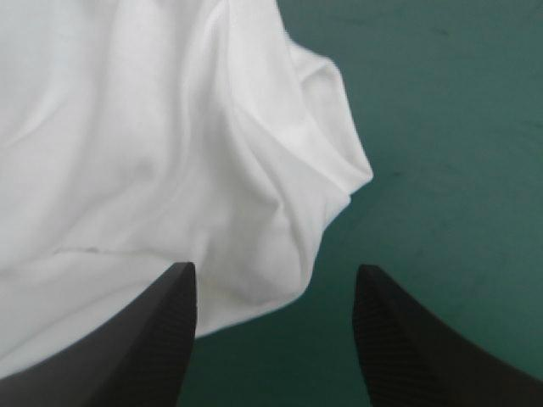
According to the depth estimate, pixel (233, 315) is 18.7 centimeters from the camera.
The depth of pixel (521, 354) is 19.3 centimeters.
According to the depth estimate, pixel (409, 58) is 16.4 centimeters from the camera.
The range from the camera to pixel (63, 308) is 18.1 centimeters.
